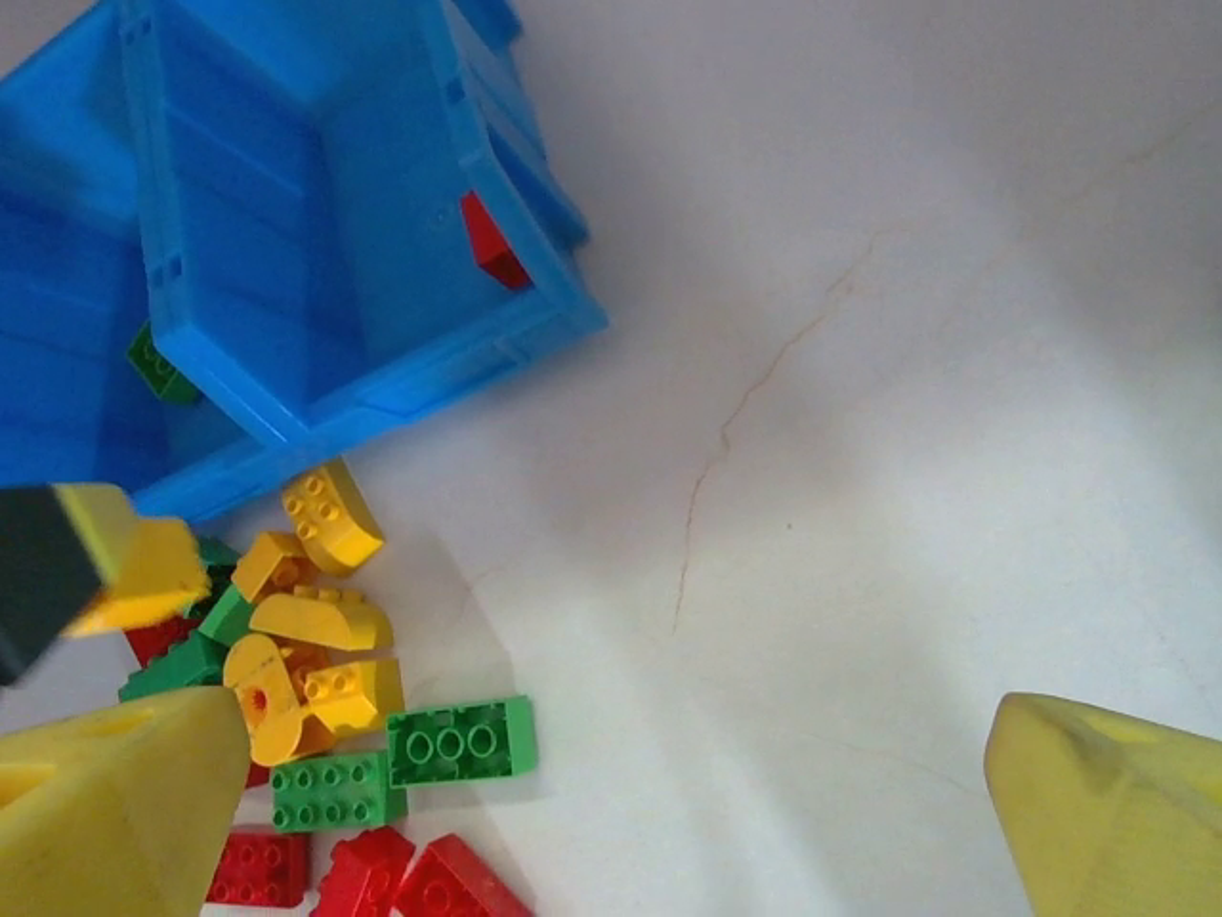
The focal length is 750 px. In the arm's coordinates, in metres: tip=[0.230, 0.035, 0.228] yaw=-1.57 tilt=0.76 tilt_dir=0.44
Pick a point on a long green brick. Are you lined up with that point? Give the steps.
Long green brick: pixel (197, 660)
Where the gripper would land if lowered straight down: (825, 652)
Gap right in the picture ~ -0.301 m
Gap up in the picture ~ -0.011 m
Picture right, in the arm's axes = (cos(yaw), sin(yaw)) = (cos(-1.57), sin(-1.57)) = (0.001, -1.000)
Picture up, in the arm's axes = (-sin(yaw), cos(yaw)) = (1.000, 0.001)
Move = gap right * picture right + gap up * picture up = -0.301 * (0.001, -1.000) + (-0.011) * (1.000, 0.001) = (-0.011, 0.301) m
New position = tip + move = (0.230, 0.035) + (-0.011, 0.301) = (0.219, 0.336) m
Distance to move = sqrt((-0.011)**2 + 0.301**2) = 0.301 m
Lined up (within 0.02 m)? 0.301 >= 0.02, so no
